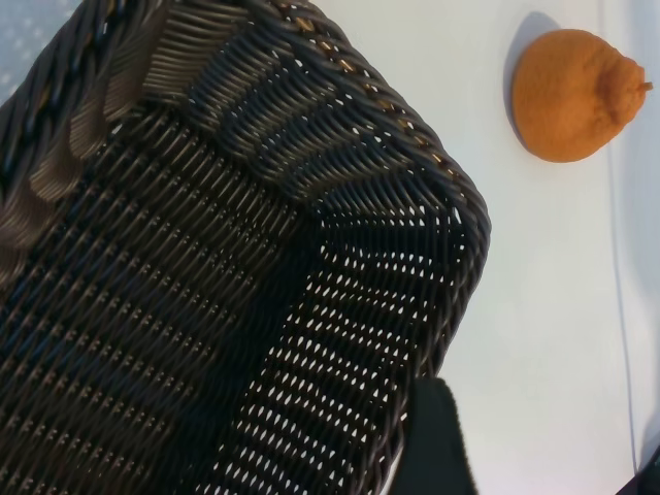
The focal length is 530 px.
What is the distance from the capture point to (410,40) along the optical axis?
313 mm

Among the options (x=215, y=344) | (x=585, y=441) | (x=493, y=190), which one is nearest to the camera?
(x=215, y=344)

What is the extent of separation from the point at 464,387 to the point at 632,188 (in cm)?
25.8

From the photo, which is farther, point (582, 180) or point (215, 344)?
point (582, 180)

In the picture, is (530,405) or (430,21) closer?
(430,21)

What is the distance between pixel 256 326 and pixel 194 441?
6.1cm

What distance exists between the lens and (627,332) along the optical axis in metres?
0.52

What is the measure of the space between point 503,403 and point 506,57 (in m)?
0.26

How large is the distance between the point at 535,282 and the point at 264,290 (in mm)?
242

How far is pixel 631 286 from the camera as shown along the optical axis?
1.676ft

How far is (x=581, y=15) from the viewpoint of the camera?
1.337 feet

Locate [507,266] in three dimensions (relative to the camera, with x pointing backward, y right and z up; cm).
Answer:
(-39.4, 12.6, -2.4)

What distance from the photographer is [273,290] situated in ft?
0.89

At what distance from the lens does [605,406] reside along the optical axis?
51.1 centimetres

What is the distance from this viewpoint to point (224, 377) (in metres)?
0.26

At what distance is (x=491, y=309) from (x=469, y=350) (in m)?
0.03

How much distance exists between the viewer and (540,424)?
448 millimetres

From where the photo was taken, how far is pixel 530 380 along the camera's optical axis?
0.43 metres

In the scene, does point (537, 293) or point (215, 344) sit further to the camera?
point (537, 293)

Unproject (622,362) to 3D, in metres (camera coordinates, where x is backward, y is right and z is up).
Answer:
(-0.518, 0.275, -0.124)

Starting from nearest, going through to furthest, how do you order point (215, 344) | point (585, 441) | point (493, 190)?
point (215, 344) < point (493, 190) < point (585, 441)

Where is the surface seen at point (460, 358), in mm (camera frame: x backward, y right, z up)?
(-374, 86, -87)

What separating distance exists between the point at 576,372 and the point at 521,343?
0.10 m
